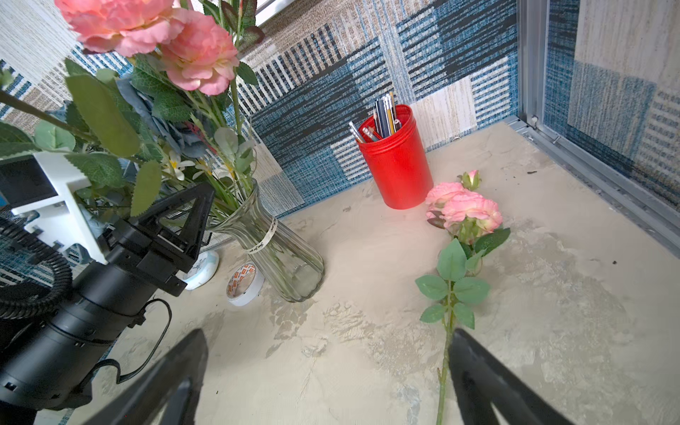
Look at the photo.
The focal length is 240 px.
Prompt: What is the distance between the camera and the red pen cup located at (395, 158), in cm?
Response: 41.0

Prompt: What is the distance that the fingertips are from the vase located at (289, 263), in cm?
Response: 31.7

Prompt: how far left or right do the fingers have to go to be in line with the red pen cup located at (395, 158)
Give it in cm. Positive means right.
Response: 9.8

